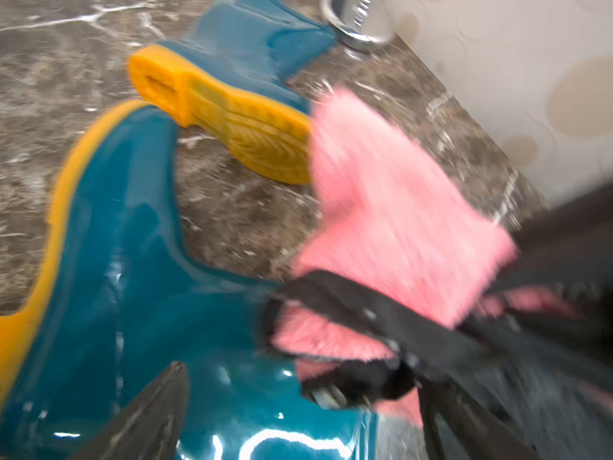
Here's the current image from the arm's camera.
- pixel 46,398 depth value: 0.142 m
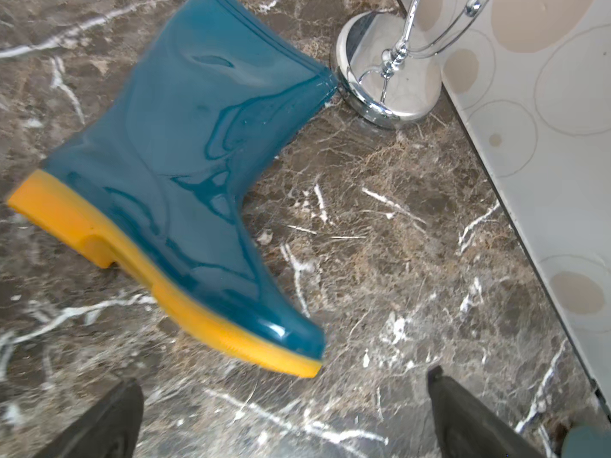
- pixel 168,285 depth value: 0.173 m
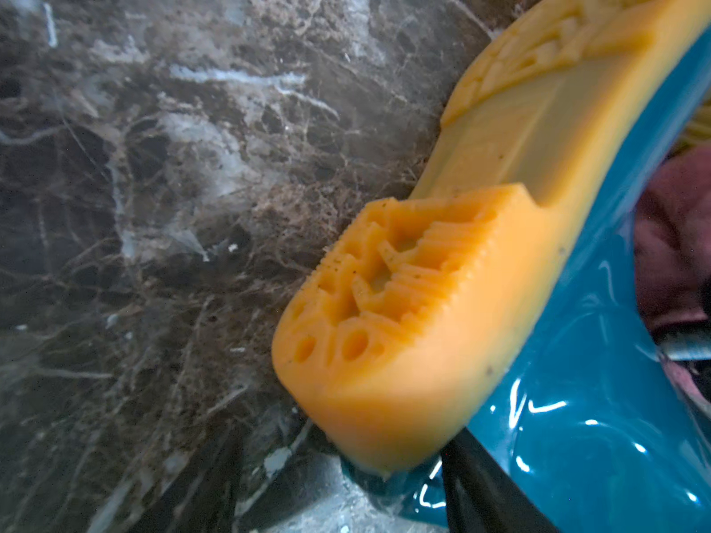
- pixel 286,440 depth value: 0.103 m
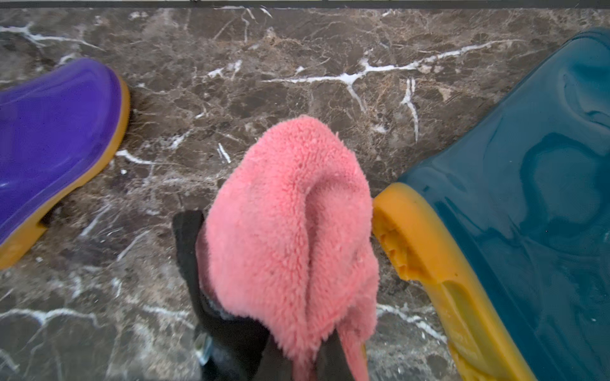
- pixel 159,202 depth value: 0.232 m
